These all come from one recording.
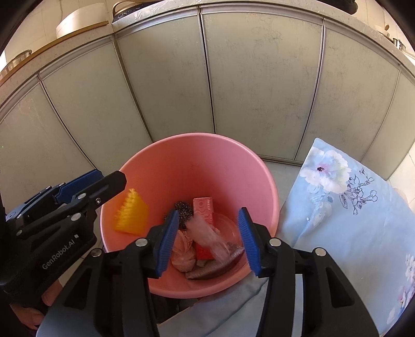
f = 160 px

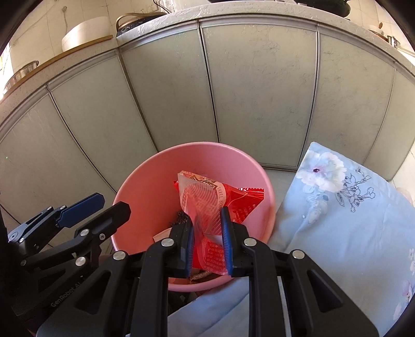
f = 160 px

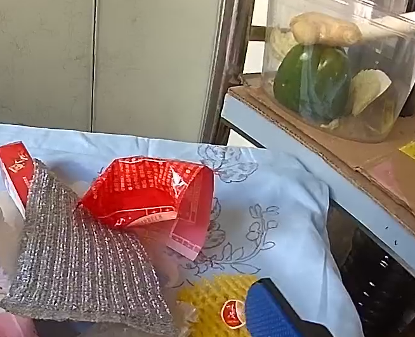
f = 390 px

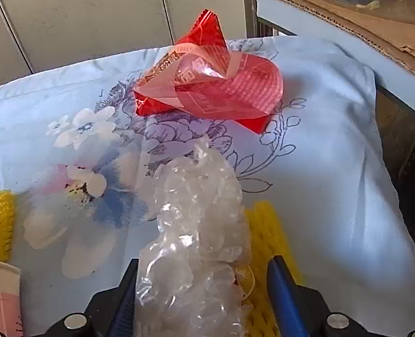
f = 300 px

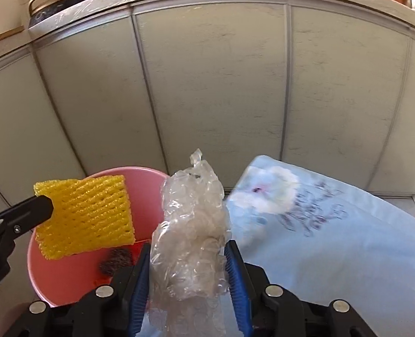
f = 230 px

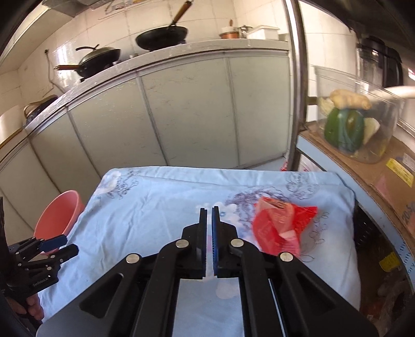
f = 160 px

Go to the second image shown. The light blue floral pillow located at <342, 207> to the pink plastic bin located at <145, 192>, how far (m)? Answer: 0.306 metres
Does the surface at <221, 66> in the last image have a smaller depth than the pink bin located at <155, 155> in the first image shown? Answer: no
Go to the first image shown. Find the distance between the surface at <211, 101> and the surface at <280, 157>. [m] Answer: 0.420 metres
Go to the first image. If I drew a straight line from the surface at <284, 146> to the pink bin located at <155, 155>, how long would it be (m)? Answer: 0.602 metres
